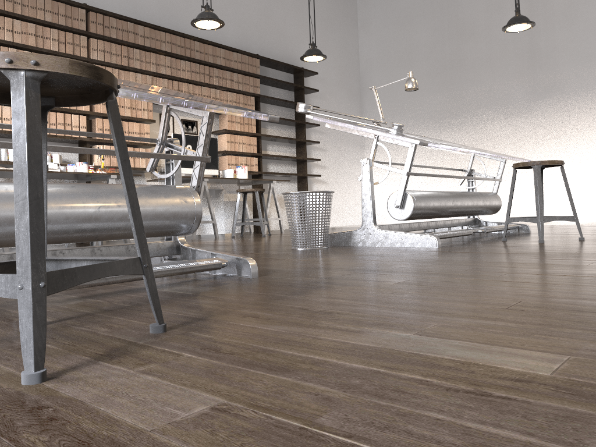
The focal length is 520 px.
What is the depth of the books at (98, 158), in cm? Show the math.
Edge pixels: (98, 144), (98, 166)
Actual size ≈ 22.2 cm
Apparent size = 166 − 144 = 22 px
Depth = focal length × actual size / apparent size = 520 × 22.2 / 22 = 524.7 cm
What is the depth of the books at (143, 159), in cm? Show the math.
Edge pixels: (142, 148), (143, 168)
Actual size ≈ 22.2 cm
Apparent size = √((143 − 142)² + (168 − 148)²) = 20 px
Depth = focal length × actual size / apparent size = 520 × 22.2 / 20 = 577.2 cm
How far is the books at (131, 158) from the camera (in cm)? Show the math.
Edge pixels: (131, 147), (131, 167)
Actual size ≈ 22.2 cm
Apparent size = 167 − 147 = 20 px
Depth = focal length × actual size / apparent size = 520 × 22.2 / 20 = 577.2 cm
